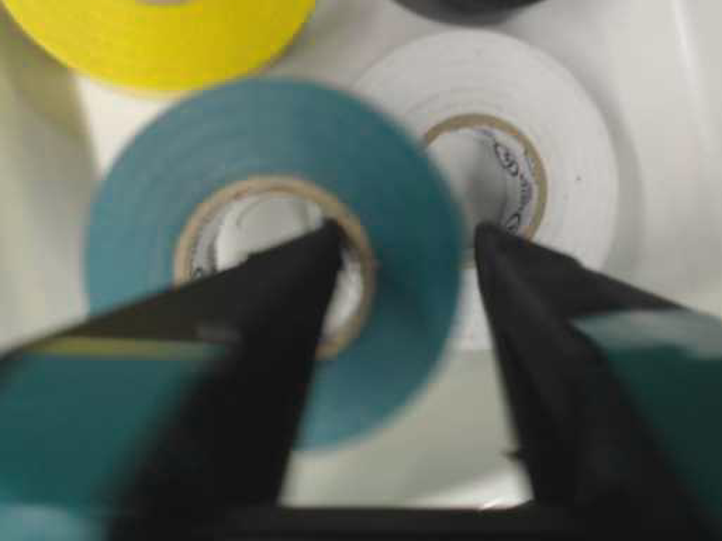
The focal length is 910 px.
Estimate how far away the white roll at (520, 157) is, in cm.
22.4
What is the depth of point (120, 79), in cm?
19.5
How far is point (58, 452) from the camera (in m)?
0.077
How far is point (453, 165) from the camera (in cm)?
22.9
